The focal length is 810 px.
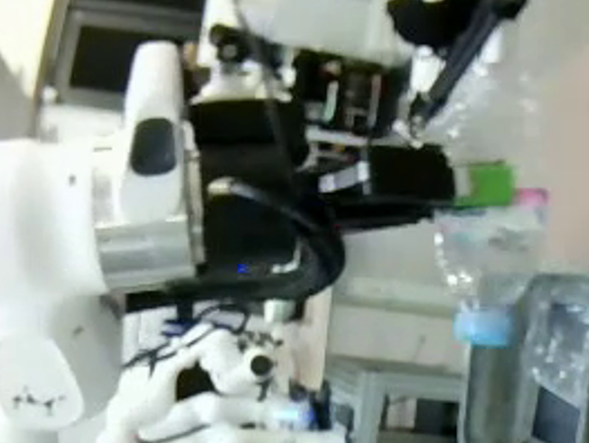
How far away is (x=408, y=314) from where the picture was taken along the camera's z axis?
293.9 centimetres

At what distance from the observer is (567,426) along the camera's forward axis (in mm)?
821

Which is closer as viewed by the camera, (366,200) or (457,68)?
(366,200)

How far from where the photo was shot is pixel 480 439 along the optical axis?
917 mm

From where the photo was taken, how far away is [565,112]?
0.97 meters

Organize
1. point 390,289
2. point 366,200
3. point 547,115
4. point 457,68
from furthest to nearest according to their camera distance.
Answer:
point 390,289
point 457,68
point 547,115
point 366,200

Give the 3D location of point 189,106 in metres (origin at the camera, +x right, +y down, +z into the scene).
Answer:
(-0.057, -0.063, 0.441)

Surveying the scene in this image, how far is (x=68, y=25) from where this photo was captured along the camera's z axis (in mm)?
5756

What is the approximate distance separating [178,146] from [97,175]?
0.05 m

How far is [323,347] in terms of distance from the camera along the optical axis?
237.5cm

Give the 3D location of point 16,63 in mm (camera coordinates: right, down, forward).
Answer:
(-1975, -1153, 5573)

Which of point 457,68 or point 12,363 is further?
point 457,68

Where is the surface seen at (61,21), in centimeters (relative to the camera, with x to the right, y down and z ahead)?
(-170.4, -147.8, 573.5)

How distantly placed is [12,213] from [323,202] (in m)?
0.16

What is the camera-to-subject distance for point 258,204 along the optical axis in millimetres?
434

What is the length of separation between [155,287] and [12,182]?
10.1 cm

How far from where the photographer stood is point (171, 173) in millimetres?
403

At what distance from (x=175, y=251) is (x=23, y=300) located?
0.277ft

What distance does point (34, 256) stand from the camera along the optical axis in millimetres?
407

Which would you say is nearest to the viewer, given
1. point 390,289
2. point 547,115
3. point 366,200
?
point 366,200

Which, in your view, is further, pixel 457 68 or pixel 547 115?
pixel 457 68

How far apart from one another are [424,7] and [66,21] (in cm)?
453.3

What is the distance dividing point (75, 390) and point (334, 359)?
2137mm
